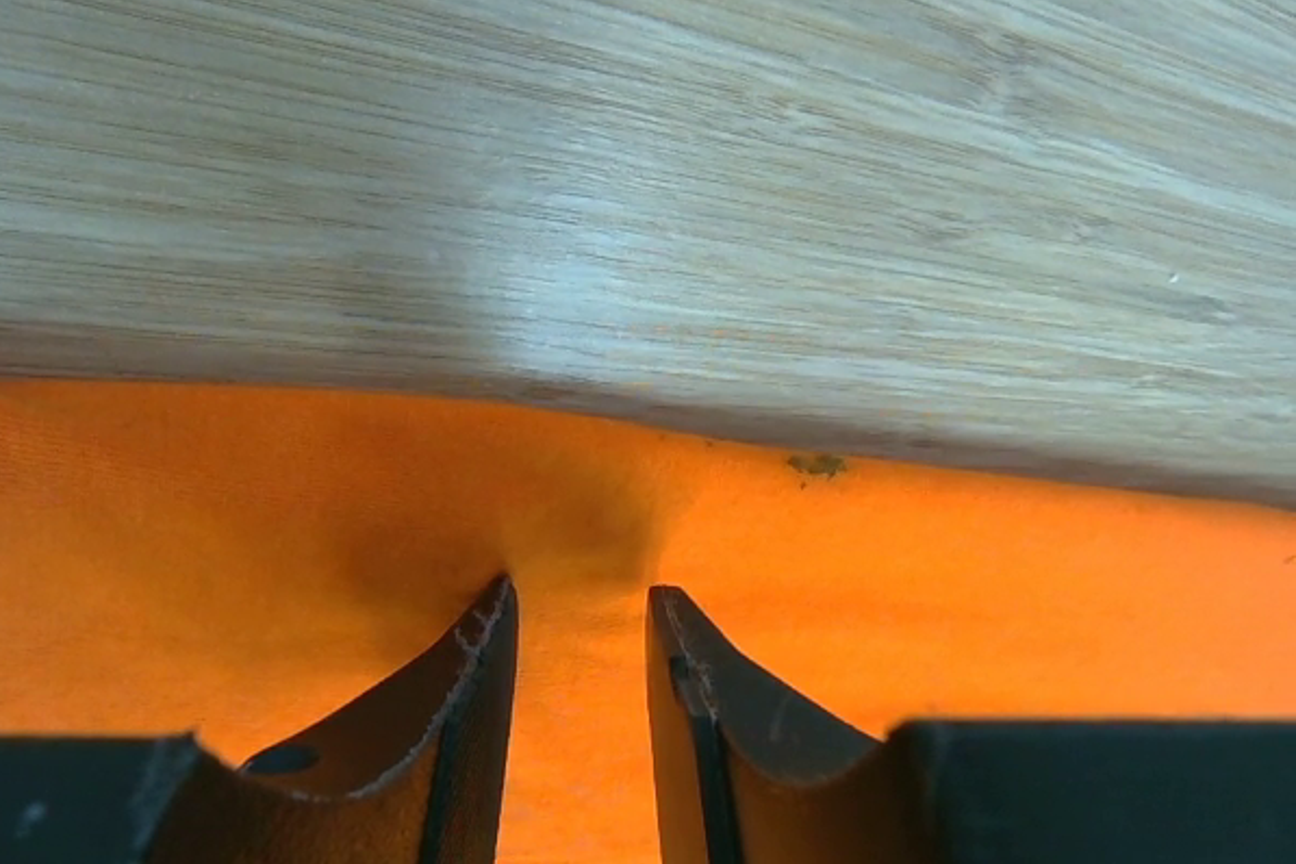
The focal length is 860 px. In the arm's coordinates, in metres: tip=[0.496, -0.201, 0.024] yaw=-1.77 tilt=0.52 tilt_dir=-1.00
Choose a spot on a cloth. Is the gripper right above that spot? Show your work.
Cloth: pixel (213, 561)
Where the gripper would land: (572, 577)
Offset right in the image ≈ -0.057 m
Offset up in the image ≈ 0.018 m
Image right, in the arm's axes = (cos(yaw), sin(yaw)) = (cos(-1.77), sin(-1.77)) = (-0.198, -0.980)
Image up, in the arm's axes = (-sin(yaw), cos(yaw)) = (0.980, -0.198)
Move = offset right × image right + offset up × image up = -0.057 × (-0.198, -0.980) + 0.018 × (0.980, -0.198) = (0.029, 0.052) m
New position = tip + move = (0.496, -0.201) + (0.029, 0.052) = (0.525, -0.149) m
Distance to move = √(0.029² + 0.052²) = 0.060 m
Lined up (within 0.02 m)? 0.060 ≥ 0.02, so no
